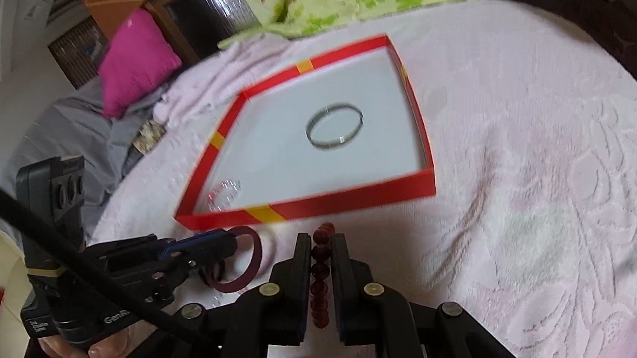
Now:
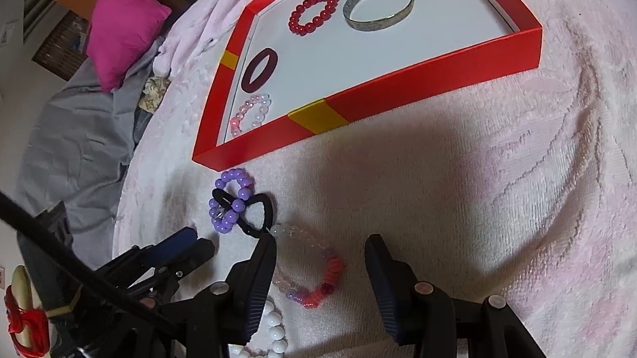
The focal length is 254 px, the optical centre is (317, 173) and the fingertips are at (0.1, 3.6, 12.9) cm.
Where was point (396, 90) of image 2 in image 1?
[320, 205]
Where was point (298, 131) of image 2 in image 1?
[251, 219]
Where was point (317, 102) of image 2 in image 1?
[264, 206]
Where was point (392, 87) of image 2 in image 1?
[318, 203]
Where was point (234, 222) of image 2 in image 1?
[196, 272]
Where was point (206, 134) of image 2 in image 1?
[187, 200]
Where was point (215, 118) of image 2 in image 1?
[197, 189]
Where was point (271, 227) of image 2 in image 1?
[221, 282]
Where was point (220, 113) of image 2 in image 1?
[201, 185]
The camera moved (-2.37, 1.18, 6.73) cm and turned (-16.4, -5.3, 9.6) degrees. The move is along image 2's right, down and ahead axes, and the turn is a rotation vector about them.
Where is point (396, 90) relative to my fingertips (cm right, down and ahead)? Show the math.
Same point in image 1: (320, 205)
Lens distortion: too large to triangulate
Depth by eye ~ 12.3 cm
Right of the camera ~ 4.1 cm
Down from the camera ~ -4.4 cm
Offset = (right, down, depth) - fingertips = (4.1, -4.4, 12.3) - (0.1, 3.6, 12.9) = (4.0, -8.0, -0.6) cm
Between the fingers? no
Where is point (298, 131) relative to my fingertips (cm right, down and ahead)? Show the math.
Same point in image 1: (251, 219)
Lens distortion: too large to triangulate
Depth by eye ~ 16.2 cm
Right of the camera = (x - centre x) * depth / focal length = (298 - 317) * 16.2 / 254 = -1.2 cm
Down from the camera = (y - centre y) * depth / focal length = (131 - 173) * 16.2 / 254 = -2.7 cm
Offset = (right, down, depth) - fingertips = (-1.2, -2.7, 16.2) - (0.1, 3.6, 12.9) = (-1.3, -6.3, 3.3) cm
Between the fingers? no
